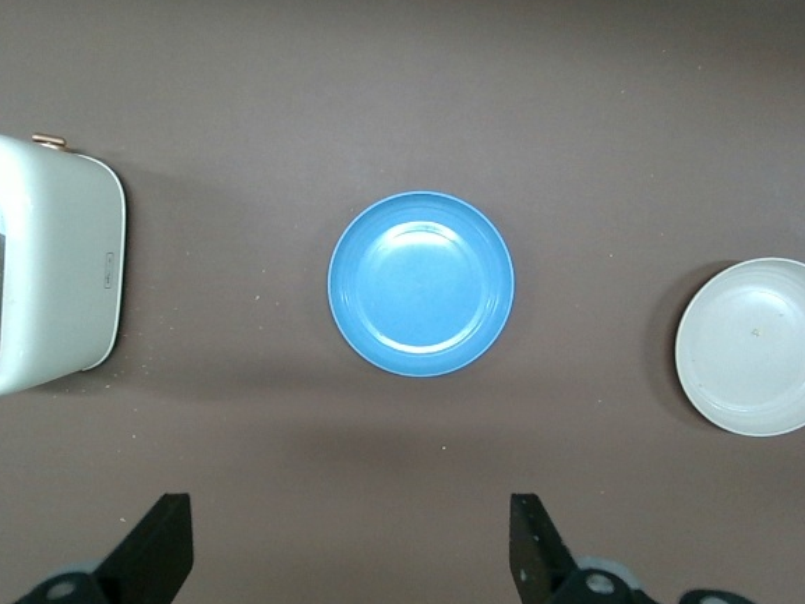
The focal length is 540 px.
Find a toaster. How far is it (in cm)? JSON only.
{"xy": [60, 274], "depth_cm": 47.4}
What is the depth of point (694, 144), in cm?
59.2
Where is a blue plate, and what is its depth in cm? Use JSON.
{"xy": [420, 282], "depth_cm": 59.4}
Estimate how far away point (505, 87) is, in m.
0.59
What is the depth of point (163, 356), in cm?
60.8
